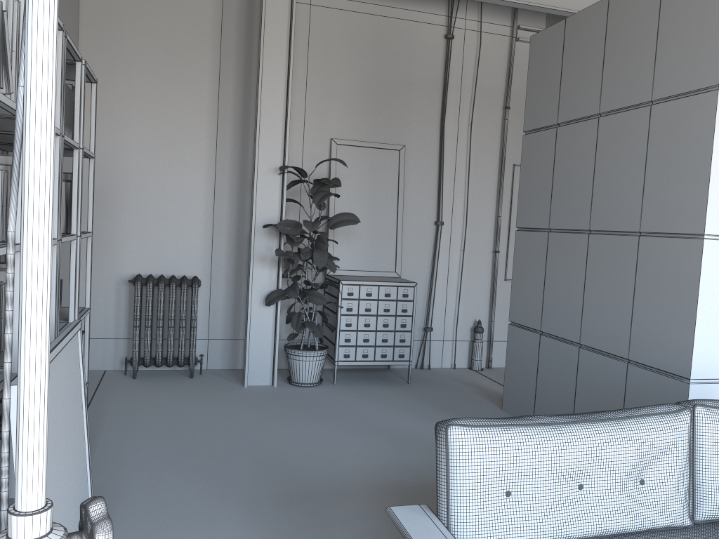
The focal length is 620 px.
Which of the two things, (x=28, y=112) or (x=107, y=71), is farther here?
(x=107, y=71)

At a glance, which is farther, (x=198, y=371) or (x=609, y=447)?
(x=198, y=371)

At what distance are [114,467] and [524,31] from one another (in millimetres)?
6030

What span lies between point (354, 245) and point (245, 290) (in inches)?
48.2

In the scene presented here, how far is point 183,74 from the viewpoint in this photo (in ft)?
19.9

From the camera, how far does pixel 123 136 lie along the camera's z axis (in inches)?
234

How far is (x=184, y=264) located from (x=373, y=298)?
6.30ft

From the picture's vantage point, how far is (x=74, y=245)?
2.97 metres

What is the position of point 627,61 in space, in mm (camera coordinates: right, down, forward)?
(1772, -1377, 4119)

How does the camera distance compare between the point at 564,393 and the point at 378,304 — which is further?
the point at 378,304

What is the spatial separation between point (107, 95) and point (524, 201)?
157 inches

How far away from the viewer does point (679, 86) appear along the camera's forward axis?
12.1ft

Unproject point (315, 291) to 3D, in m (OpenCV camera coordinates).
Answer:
(-0.40, 0.20, 5.65)

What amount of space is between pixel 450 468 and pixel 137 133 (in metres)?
5.01

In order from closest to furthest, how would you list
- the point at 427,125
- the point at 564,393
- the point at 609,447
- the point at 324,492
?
the point at 609,447
the point at 324,492
the point at 564,393
the point at 427,125

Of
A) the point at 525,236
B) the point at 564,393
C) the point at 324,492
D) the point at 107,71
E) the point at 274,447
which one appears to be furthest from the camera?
the point at 107,71

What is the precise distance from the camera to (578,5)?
254 inches

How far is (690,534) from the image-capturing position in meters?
2.26

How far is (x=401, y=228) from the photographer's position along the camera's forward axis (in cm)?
667

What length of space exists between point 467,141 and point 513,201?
88 cm

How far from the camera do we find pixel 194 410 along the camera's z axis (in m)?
4.98

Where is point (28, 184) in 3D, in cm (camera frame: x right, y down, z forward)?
(-23, -6, 43)

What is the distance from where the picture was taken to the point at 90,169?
3.42 metres
